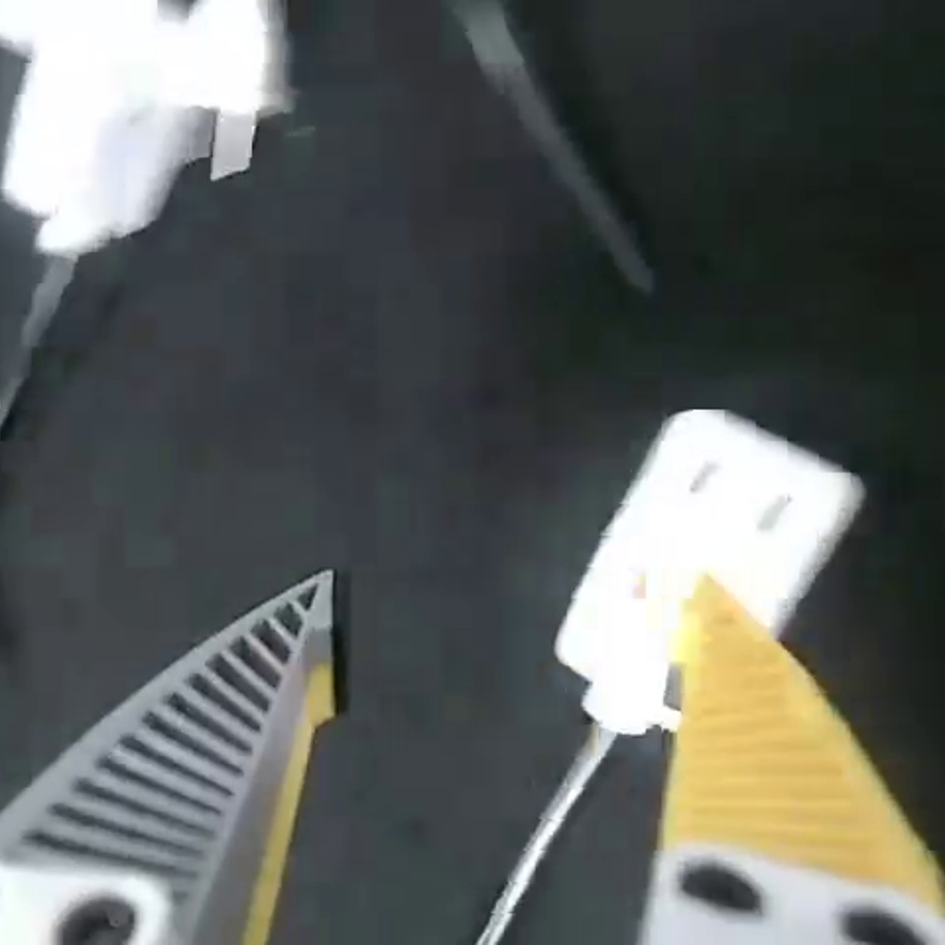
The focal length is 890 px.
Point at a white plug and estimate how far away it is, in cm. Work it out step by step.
Position in the image: (731, 503)
Opposite edges: (613, 730), (776, 438)
Size in pixels = √((776 − 613)² + (730 − 438)²) = 334 px
Physical size ≈ 6.1 cm
Distance = focal length × physical size / size in pixels = 890 × 6.1 / 334 = 16.3 cm
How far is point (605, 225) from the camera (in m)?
0.165
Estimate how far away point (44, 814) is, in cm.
8.3
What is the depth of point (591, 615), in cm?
16.8
